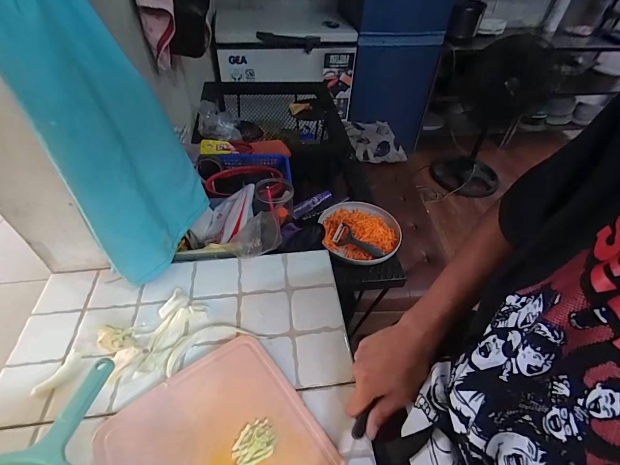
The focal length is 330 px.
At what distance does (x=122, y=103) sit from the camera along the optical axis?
437 millimetres

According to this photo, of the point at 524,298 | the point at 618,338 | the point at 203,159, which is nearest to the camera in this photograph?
the point at 618,338

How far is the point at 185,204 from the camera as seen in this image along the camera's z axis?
594 millimetres

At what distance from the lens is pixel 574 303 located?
214 millimetres

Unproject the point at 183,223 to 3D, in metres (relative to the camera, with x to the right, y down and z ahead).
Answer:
(-0.232, -0.015, 0.598)

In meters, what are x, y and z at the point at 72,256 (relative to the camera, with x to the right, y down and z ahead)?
(-0.406, 0.041, 0.557)

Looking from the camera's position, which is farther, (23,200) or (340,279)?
(340,279)

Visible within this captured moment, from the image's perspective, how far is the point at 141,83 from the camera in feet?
1.477

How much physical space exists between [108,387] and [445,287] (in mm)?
468

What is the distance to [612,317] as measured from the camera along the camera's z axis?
0.660 ft

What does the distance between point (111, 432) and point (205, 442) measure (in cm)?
12.0

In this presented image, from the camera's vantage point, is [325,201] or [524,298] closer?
[524,298]

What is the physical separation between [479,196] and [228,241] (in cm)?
214.3

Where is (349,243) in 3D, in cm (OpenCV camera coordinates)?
(10.3, 2.9, 84.7)

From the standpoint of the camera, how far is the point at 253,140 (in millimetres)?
1194

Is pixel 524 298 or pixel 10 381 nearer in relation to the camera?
pixel 524 298

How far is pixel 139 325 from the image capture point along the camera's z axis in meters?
0.495

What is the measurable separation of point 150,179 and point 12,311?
1735 mm

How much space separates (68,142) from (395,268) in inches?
27.60

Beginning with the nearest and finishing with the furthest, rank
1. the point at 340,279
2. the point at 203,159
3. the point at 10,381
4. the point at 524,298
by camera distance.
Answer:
the point at 524,298 → the point at 10,381 → the point at 340,279 → the point at 203,159

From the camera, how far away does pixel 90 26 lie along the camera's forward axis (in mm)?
379

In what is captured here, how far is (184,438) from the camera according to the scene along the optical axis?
1.296 feet

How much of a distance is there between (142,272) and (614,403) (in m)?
0.574
